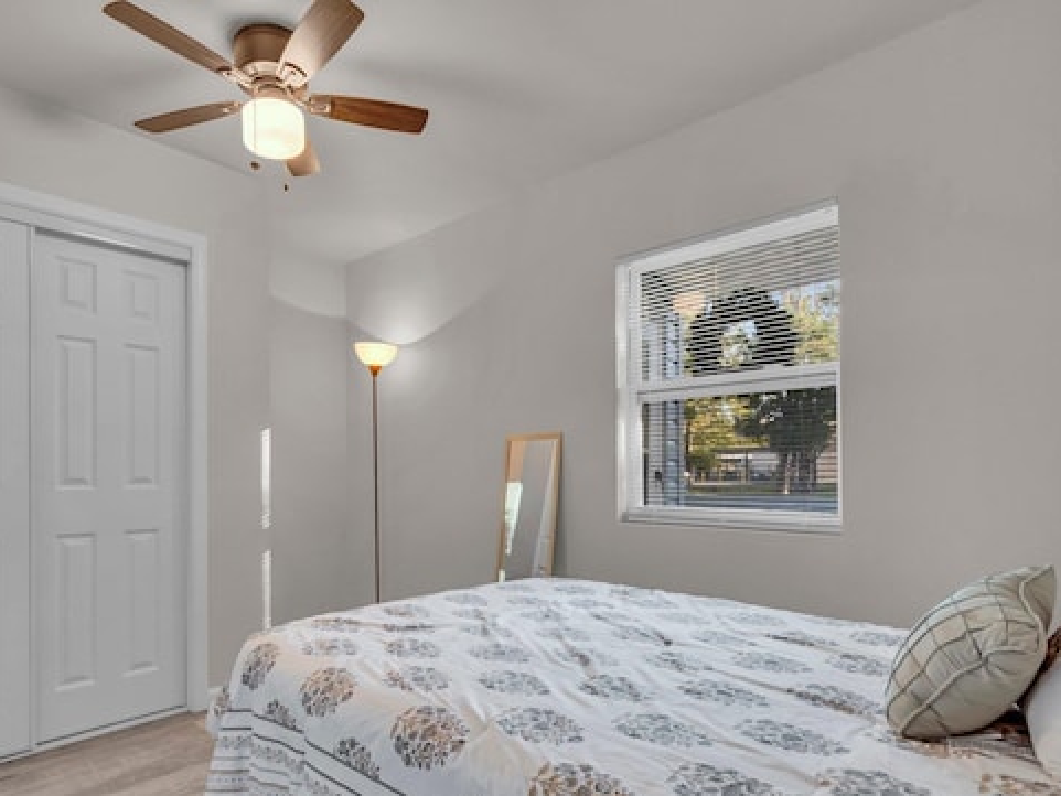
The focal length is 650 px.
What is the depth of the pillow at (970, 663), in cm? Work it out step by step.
Edge pixels: (885, 714), (1057, 584)
Actual size: about 35.3 cm
Size in pixels = sqrt((1057 - 885)^2 + (714 - 584)^2) = 216 px
Distance from the camera = focal length * actual size / size in pixels = 650 * 35.3 / 216 = 106.2 cm
